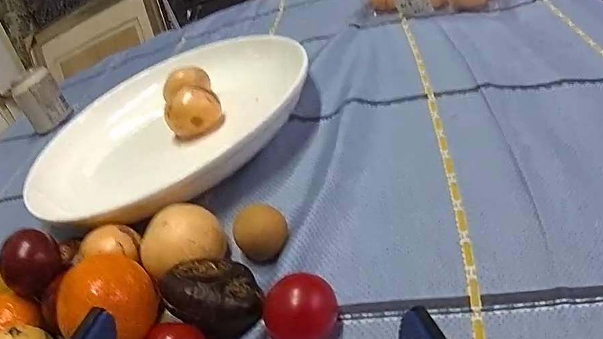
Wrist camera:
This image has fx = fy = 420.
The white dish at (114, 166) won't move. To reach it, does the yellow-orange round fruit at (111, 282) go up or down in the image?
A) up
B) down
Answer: A
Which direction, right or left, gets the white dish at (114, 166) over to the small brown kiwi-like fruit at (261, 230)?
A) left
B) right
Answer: B
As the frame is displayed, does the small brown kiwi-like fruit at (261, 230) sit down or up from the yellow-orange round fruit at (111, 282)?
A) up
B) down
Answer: A
